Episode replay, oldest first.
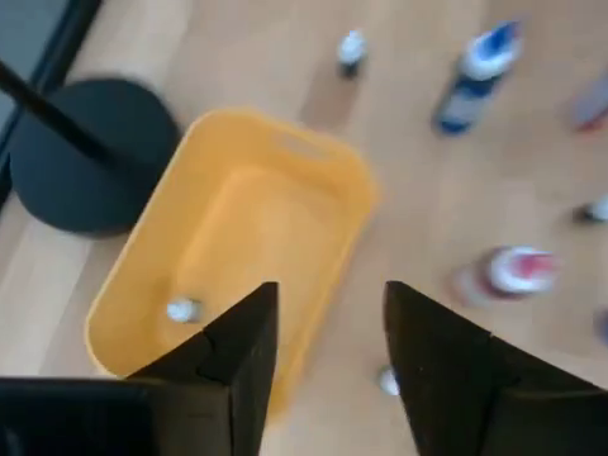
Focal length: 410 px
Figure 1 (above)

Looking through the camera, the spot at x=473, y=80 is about 30.2 centimetres away.
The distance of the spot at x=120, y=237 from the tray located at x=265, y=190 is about 13.5 centimetres.
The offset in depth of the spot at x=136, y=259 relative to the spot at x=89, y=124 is -7.5 centimetres.
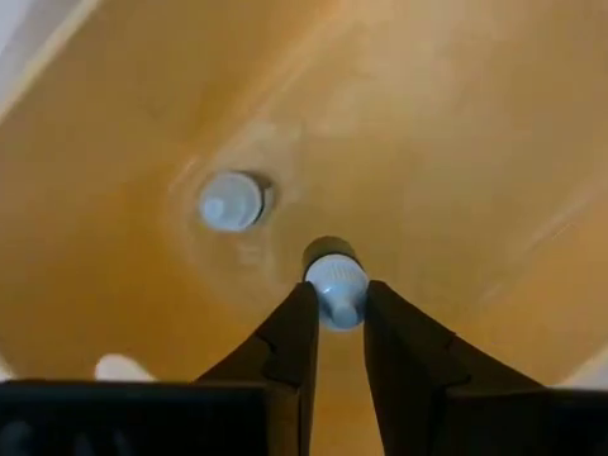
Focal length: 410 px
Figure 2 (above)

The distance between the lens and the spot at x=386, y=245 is 15.6 centimetres.
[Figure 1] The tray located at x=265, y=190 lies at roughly 36.3 centimetres from the camera.
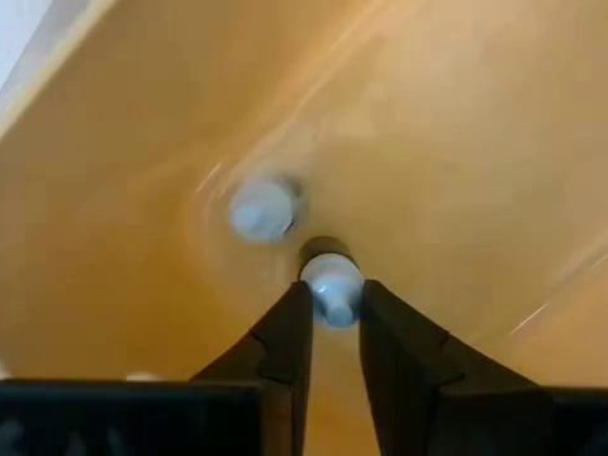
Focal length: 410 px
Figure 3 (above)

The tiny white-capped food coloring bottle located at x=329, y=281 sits 10.5 centimetres from the camera.
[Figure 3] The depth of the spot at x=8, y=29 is 14.5 centimetres.
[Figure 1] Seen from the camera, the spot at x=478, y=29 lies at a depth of 40.1 centimetres.
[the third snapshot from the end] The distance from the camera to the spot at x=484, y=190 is 36.0 centimetres.
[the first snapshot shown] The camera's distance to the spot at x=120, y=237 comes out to 35.8 centimetres.
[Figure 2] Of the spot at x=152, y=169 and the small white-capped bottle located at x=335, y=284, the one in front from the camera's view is the small white-capped bottle located at x=335, y=284.
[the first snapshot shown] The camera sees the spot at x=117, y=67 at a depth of 40.2 centimetres.
